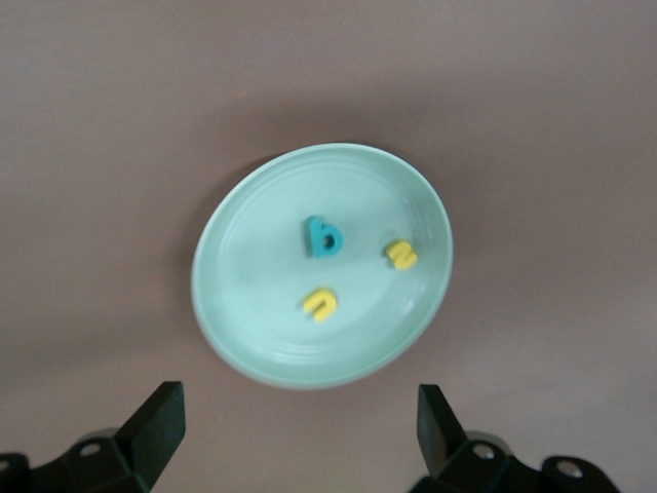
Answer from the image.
Query: Which lies at the greater depth: the spot at (131, 121) or the spot at (640, 183)?
Result: spot at (640, 183)
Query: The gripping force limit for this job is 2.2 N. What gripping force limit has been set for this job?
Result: The gripping force limit is 2.2 N.
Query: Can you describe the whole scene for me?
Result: A round, pale mint-green plate sits on a plain brownish-grey surface with three small letter-shaped pieces on it, one blue and two yellow. Two black gripper jaws reach in from the bottom corners of the view.
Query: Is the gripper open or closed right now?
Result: The gripper is open, with a wide gap between its two jaws.
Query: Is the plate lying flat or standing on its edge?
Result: The plate is lying flat on the surface.
Query: Find the depth of the green plate at (237, 307). Answer in centimetres. Leave out the unit.
Result: 30.2
Query: Would you say the spot at (154, 292) lies more than 60 cm from where the camera is? (yes/no)
Result: No.
Query: Assess if the spot at (583, 433) is at a larger distance from the camera than the spot at (385, 429). (yes/no)
Result: Yes.
